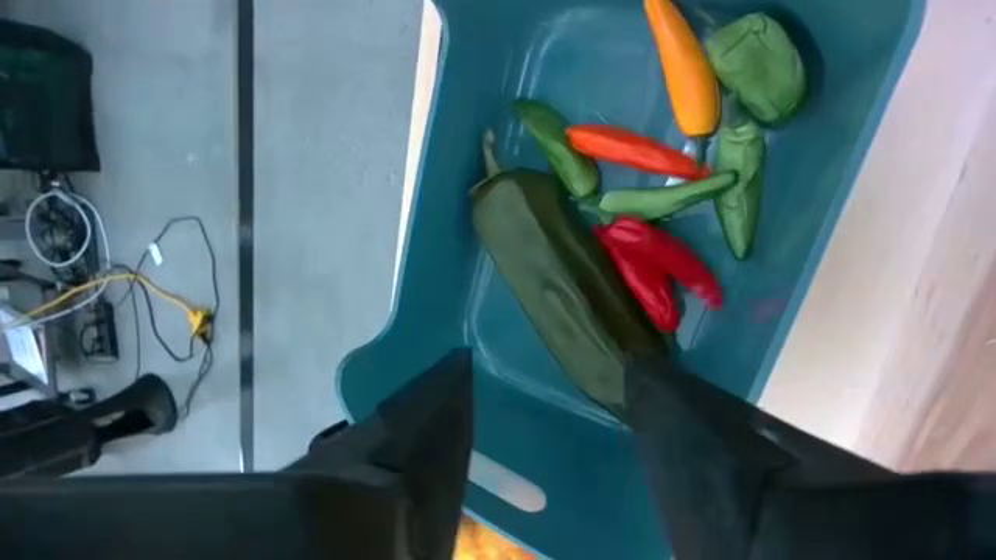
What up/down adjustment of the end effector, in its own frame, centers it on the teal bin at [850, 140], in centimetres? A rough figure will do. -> Shift 5 centimetres up.
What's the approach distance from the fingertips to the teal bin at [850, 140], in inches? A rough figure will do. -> 1 inch.
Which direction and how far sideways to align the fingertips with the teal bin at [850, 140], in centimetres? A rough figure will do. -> My estimate is 7 centimetres right.
